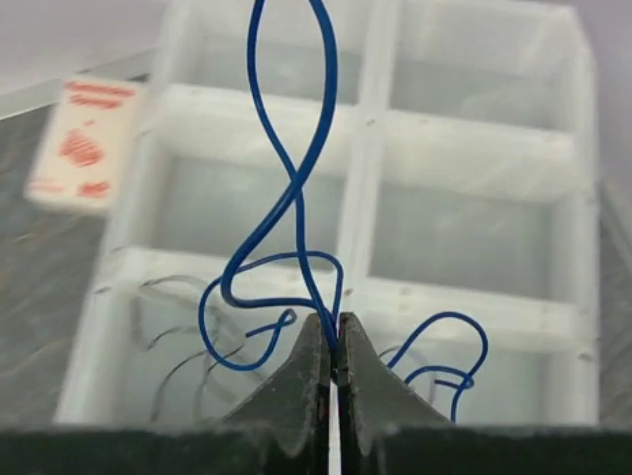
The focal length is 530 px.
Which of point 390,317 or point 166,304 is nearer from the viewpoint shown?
point 390,317

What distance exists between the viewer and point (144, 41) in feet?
1.599

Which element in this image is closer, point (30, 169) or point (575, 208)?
point (575, 208)

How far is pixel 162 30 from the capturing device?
0.449m

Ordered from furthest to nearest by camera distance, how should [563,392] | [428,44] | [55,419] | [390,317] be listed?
[428,44], [55,419], [563,392], [390,317]

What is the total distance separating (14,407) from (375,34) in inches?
14.84

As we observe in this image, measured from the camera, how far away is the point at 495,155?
0.371 metres

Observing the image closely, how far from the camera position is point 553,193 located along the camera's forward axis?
0.403 m

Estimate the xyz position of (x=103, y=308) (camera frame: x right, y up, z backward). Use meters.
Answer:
(-0.144, -0.048, -0.365)

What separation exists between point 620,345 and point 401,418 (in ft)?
1.275

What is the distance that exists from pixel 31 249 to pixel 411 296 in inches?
11.73

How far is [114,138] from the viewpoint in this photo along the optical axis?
0.423m

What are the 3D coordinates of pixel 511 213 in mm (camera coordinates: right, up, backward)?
(159, 20, -425)

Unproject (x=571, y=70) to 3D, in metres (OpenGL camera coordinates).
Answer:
(0.207, 0.136, -0.426)

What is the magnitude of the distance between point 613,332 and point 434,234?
158 mm

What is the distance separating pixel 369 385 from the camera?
94 millimetres

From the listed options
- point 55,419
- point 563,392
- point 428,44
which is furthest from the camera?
point 428,44

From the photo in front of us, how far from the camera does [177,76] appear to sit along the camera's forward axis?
0.431 metres

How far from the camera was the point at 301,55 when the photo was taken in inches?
18.48

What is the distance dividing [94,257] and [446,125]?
0.283 metres

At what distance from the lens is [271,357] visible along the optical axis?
38.7 centimetres

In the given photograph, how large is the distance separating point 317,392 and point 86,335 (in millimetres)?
315

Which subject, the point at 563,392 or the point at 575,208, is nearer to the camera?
the point at 563,392
